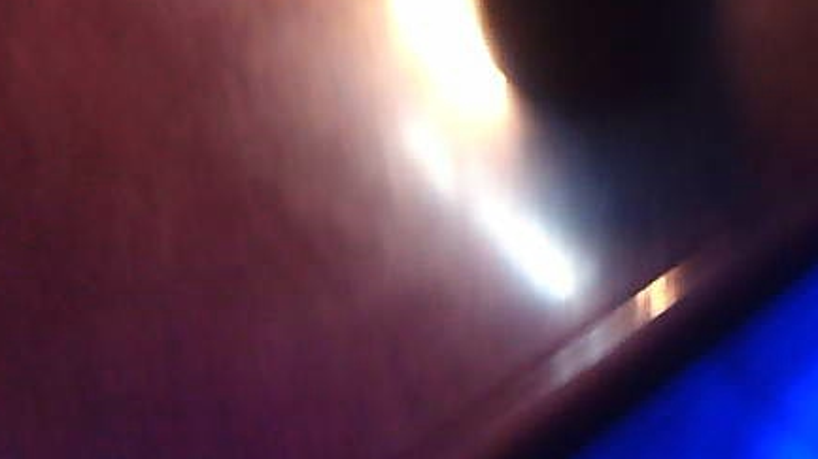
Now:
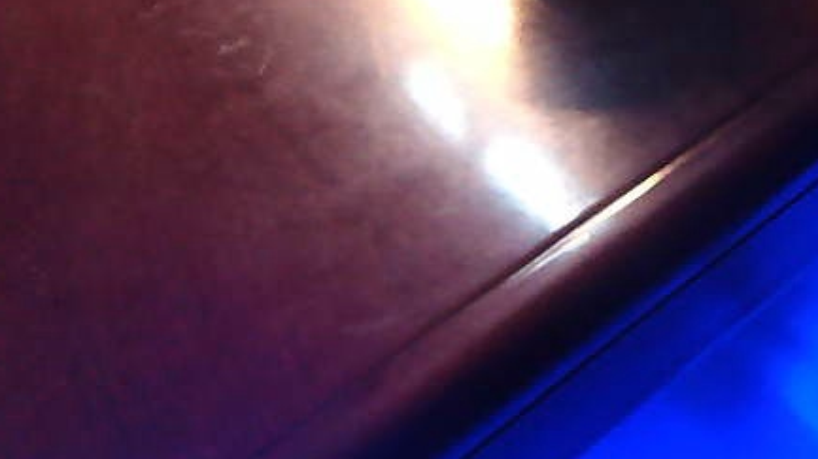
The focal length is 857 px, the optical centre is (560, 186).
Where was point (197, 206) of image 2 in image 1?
[218, 313]
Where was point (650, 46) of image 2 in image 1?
[648, 163]
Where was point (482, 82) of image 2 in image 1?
[490, 195]
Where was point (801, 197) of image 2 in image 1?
[791, 309]
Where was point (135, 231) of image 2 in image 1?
[158, 336]
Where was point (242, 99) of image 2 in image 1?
[263, 207]
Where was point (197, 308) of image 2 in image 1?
[216, 415]
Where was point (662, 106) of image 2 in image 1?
[659, 222]
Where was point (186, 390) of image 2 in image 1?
out of view
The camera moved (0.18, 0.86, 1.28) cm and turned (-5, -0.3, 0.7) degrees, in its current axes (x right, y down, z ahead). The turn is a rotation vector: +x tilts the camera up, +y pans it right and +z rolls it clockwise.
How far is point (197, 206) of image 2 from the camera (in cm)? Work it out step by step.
Same point in image 1: (218, 313)
Lens distortion: small
Without the rotation = (218, 313) rotated by (5, 0.3, -0.7) degrees = (227, 241)
Parallax in y = 241 - 206 = 35 px
Pixels from centre = 241 - 186 = 55 px
Depth = (focal length * move down - pixels from centre * move ahead) / parallax = (857 * 0.86 - 55 * 1.28) / 35 = (737.02 - 70.4) / 35 = 666.62 / 35 = 19.0 cm
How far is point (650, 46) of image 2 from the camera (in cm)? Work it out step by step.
Same point in image 1: (648, 163)
Lens distortion: small
Without the rotation = (648, 163) rotated by (5, 0.3, -0.7) degrees = (652, 87)
Parallax in y = 87 - 46 = 41 px
Pixels from centre = 87 - 186 = -99 px
Depth = (focal length * move down - pixels from centre * move ahead) / parallax = (857 * 0.86 - (-99) * 1.28) / 41 = (737.02 - (-126.72)) / 41 = 863.74 / 41 = 21.1 cm
